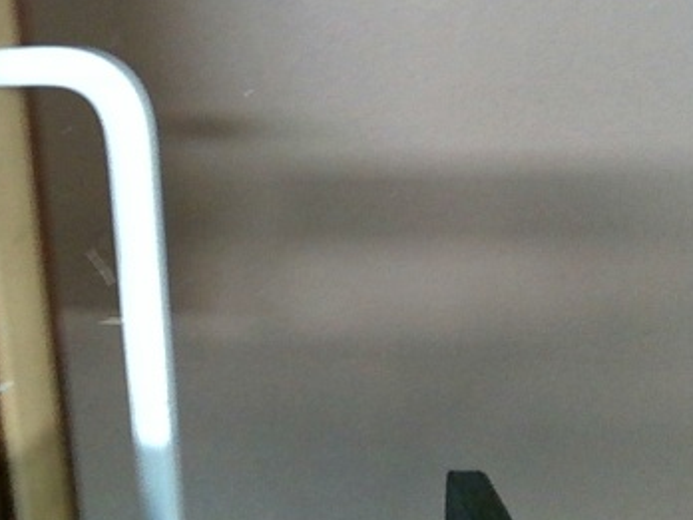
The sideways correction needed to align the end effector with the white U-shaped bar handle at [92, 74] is 2.1 centimetres left.
